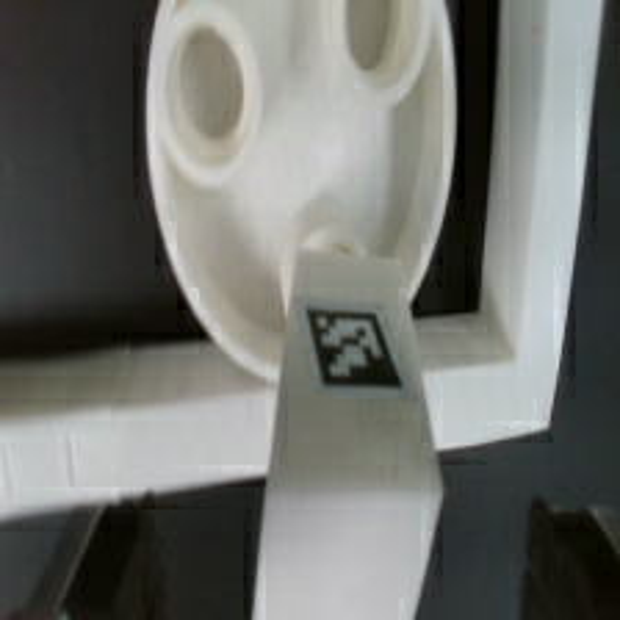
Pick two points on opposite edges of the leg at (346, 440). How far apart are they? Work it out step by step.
Actual span ≈ 3.3 cm
Endpoints: (275, 432), (434, 452)
Apparent span = √((434 − 275)² + (452 − 432)²) = 160 px
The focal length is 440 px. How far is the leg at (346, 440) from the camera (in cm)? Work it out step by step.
Distance from the camera = focal length × actual span / apparent span = 440 × 3.3 / 160 = 9.1 cm
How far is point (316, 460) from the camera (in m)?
0.09
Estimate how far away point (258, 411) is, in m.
0.16
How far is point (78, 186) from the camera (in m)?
0.16
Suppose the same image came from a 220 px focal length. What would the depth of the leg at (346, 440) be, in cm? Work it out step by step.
Distance from the camera = focal length × actual span / apparent span = 220 × 3.3 / 160 = 4.5 cm
